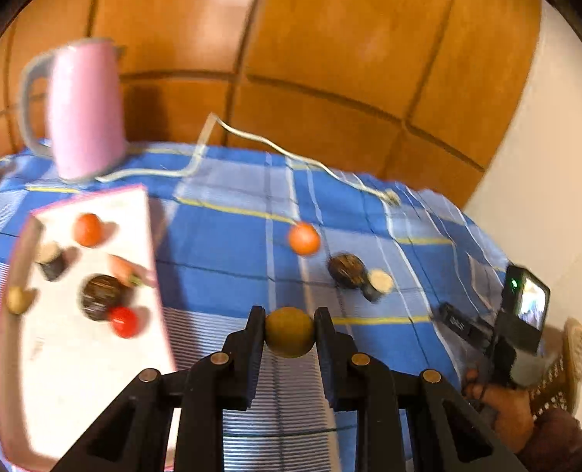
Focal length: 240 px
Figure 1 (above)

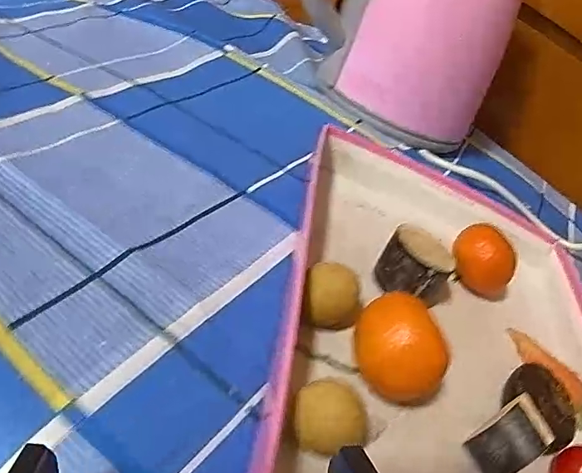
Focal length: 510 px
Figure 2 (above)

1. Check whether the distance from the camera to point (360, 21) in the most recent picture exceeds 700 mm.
Nope
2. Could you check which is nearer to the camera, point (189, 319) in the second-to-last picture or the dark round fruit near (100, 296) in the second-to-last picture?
The dark round fruit near (100, 296) in the second-to-last picture
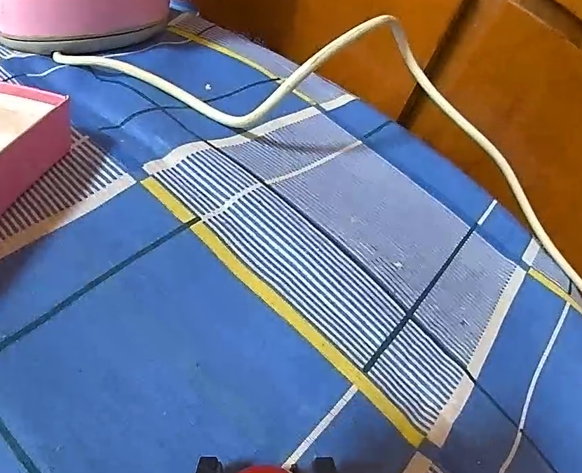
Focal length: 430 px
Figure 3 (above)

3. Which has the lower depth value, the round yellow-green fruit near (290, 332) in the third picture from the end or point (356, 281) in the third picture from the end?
The round yellow-green fruit near (290, 332) in the third picture from the end
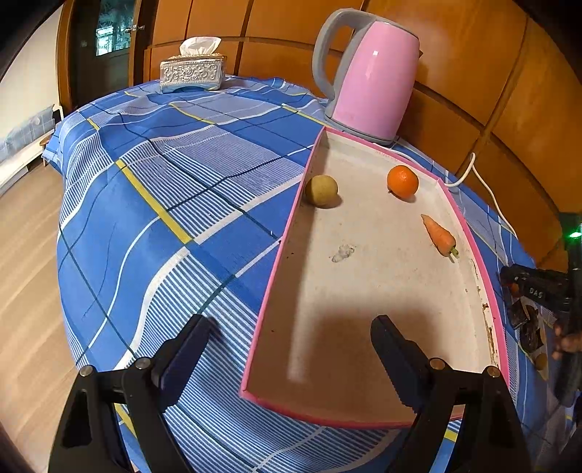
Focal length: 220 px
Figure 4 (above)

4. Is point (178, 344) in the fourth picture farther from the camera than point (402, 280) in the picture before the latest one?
Nope
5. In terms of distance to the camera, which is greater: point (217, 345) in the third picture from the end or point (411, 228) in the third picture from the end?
Point (411, 228) in the third picture from the end
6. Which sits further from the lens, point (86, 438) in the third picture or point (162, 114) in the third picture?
Point (162, 114) in the third picture
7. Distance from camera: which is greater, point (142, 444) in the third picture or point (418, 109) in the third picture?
Point (418, 109) in the third picture
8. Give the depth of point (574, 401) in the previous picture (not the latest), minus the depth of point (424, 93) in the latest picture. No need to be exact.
-156 mm
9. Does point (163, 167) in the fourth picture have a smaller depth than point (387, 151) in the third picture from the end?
Yep
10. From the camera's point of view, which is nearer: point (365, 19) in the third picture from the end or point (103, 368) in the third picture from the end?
Point (103, 368) in the third picture from the end
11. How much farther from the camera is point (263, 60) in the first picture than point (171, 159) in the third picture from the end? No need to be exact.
87 mm
